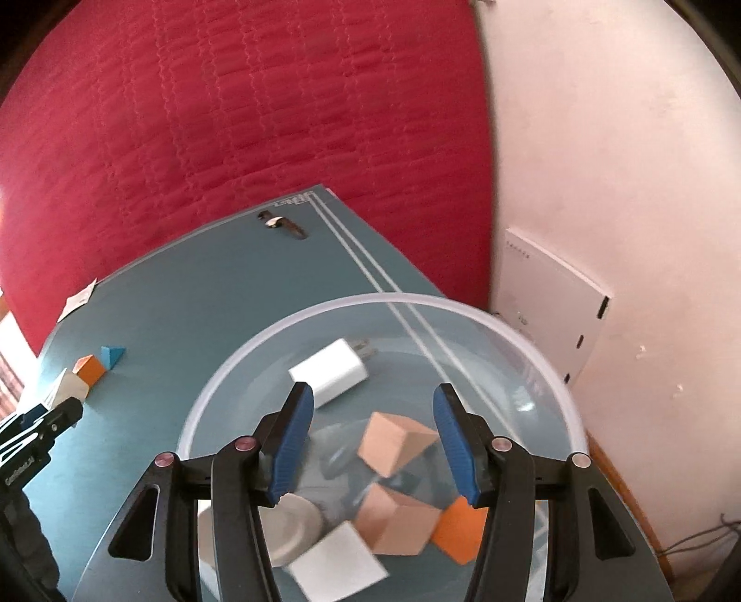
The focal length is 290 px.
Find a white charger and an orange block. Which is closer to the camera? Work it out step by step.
White charger: pixel (335, 368), depth: about 17.8 cm
Orange block: pixel (459, 531), depth: about 10.2 cm
Compare the depths: 10.2 < 17.8
Answer: orange block
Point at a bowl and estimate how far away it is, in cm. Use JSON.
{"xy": [420, 341], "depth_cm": 21.0}
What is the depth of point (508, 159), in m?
0.67
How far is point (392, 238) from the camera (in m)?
0.75
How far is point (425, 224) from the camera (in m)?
0.76
